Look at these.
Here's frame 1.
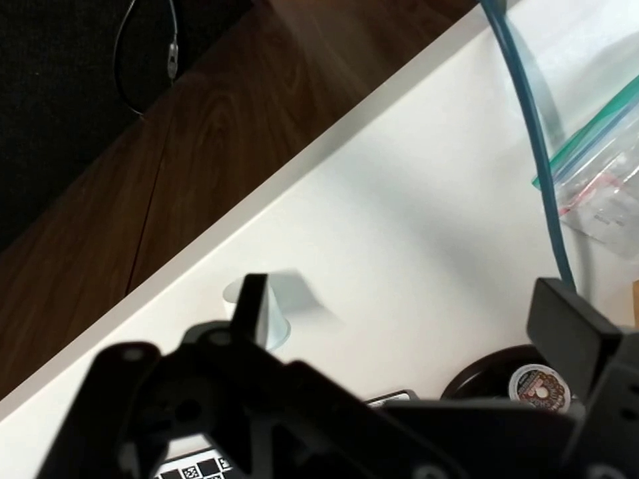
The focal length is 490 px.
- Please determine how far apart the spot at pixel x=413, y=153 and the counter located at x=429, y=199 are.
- My estimate is 0.043 meters.
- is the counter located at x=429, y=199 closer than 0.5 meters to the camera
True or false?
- true
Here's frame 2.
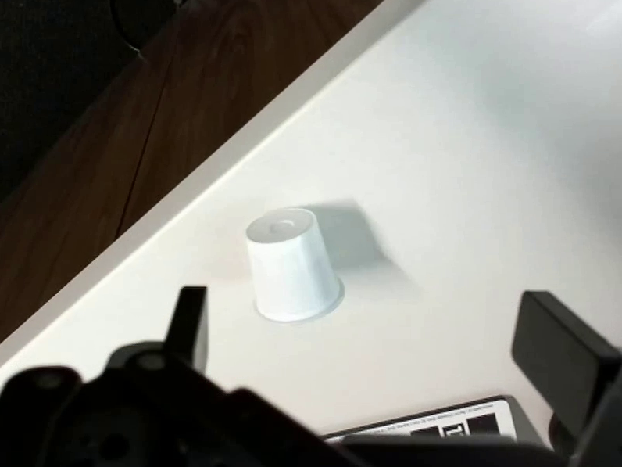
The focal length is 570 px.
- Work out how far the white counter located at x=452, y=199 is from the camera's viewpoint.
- Roughly 0.318 meters from the viewpoint.
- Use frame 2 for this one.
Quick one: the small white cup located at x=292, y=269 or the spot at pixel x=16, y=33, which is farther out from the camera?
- It would be the spot at pixel x=16, y=33.
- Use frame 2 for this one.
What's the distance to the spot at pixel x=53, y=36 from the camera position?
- I'd say 1.061 meters.
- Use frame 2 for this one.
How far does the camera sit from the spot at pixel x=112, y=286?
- I'd say 0.331 meters.
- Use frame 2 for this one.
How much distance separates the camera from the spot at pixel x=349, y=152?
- The spot at pixel x=349, y=152 sits about 0.295 meters away.
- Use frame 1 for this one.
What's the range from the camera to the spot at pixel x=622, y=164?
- It's about 0.364 meters away.
